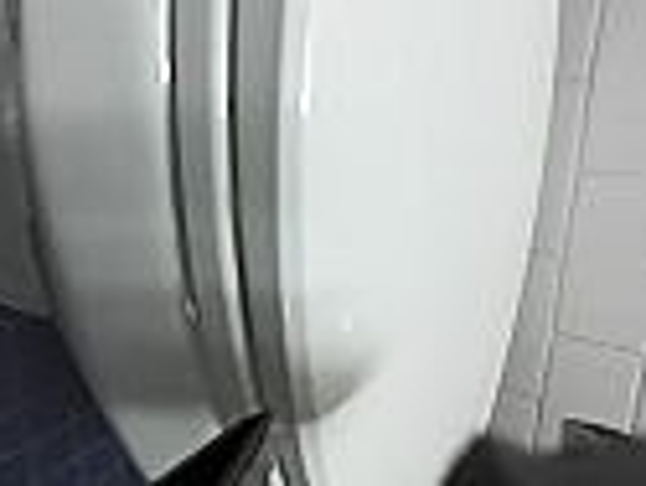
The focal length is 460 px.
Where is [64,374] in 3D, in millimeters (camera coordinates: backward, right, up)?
(-566, -319, -163)

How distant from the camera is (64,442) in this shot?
57.7cm

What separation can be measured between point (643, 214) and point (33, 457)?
0.729 m

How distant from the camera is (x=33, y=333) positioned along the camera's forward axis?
0.532m

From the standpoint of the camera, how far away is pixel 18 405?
0.526m

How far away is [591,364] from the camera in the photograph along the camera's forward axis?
1.608 feet

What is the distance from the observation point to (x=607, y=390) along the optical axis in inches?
18.99

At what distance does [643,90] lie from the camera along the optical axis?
450mm

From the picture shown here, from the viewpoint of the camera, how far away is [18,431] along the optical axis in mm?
529

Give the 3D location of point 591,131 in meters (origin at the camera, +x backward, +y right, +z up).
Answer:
(-0.477, 0.276, 0.114)

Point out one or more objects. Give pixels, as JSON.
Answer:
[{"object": "lid", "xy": [416, 193]}]

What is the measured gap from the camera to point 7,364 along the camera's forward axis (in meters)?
0.512
